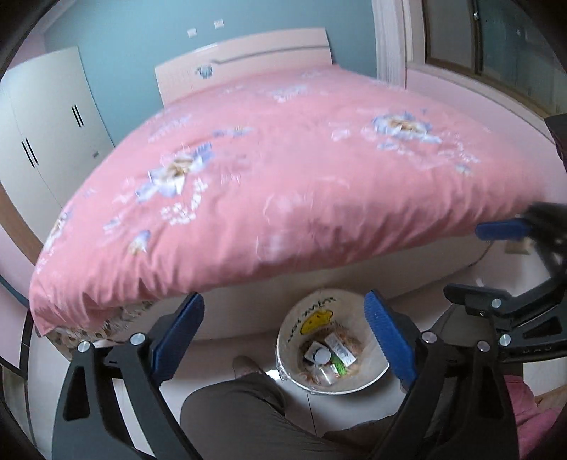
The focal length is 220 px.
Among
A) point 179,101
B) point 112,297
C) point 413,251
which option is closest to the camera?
point 112,297

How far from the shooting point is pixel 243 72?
1645 millimetres

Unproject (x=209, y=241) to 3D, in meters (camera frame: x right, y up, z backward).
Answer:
(-0.103, -0.009, -0.280)

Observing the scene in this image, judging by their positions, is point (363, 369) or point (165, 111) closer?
point (363, 369)

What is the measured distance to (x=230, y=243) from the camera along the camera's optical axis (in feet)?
0.91

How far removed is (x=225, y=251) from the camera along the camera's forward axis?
274 millimetres

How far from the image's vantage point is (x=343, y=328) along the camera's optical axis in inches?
23.58

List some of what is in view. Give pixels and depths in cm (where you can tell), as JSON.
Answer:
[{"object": "pink flowered quilt", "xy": [283, 170], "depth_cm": 34.8}, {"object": "white trash bin", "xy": [368, 380], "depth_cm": 35.1}, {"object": "white wardrobe", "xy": [49, 117]}]

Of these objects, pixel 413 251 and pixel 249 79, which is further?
pixel 249 79

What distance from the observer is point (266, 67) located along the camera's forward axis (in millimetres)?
1645

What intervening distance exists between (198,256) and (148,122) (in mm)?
1606

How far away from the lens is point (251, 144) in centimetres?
48.5

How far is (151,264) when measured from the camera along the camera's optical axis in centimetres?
27.5

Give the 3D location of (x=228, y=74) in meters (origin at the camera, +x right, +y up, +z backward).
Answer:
(-0.557, 1.563, -1.628)

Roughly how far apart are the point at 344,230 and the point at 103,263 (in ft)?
1.31

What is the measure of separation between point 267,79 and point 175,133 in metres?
1.06

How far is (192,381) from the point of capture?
58.0 cm

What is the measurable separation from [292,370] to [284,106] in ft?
2.71
